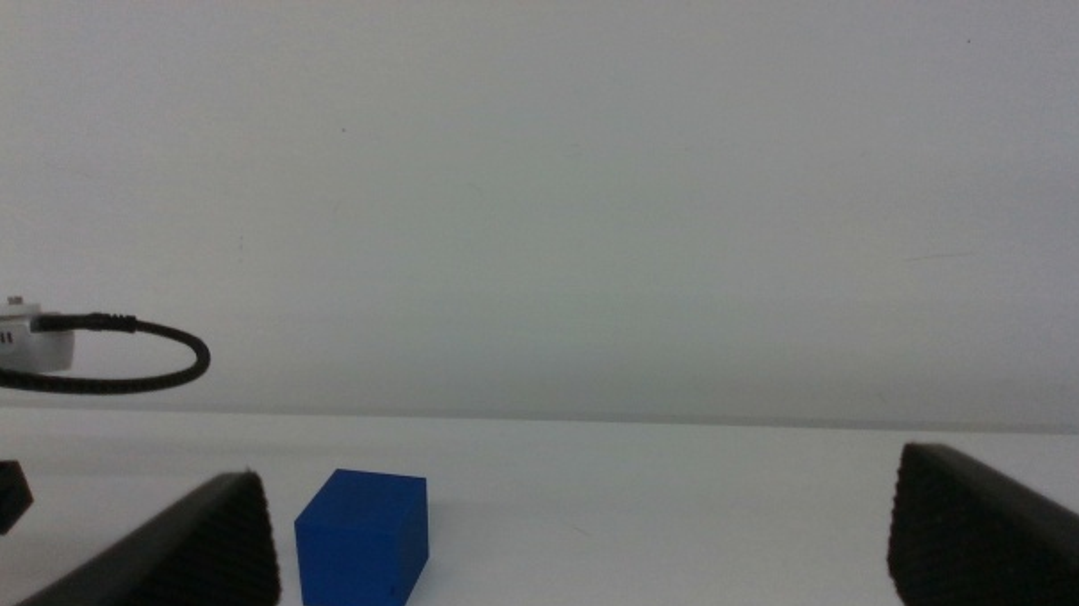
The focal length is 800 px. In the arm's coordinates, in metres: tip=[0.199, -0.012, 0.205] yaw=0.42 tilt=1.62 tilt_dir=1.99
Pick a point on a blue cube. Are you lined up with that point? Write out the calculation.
Blue cube: pixel (364, 519)
Where the gripper would land, going straight down: below the image
Error right in the image ~ -0.093 m
Error up in the image ~ 0.254 m
Image right, in the arm's axes = (cos(yaw), sin(yaw)) = (cos(0.42), sin(0.42)) = (0.913, 0.408)
Image up, in the arm's axes = (-sin(yaw), cos(yaw)) = (-0.408, 0.913)
Move = error right * image right + error up * image up = -0.093 * (0.913, 0.408) + 0.254 * (-0.408, 0.913) = (-0.189, 0.194) m
Target = tip + move = (0.199, -0.012) + (-0.189, 0.194) = (0.010, 0.182) m
Distance to move = sqrt((-0.189)**2 + 0.194**2) = 0.271 m
Lined up (within 0.02 m)? 0.271 >= 0.02, so no
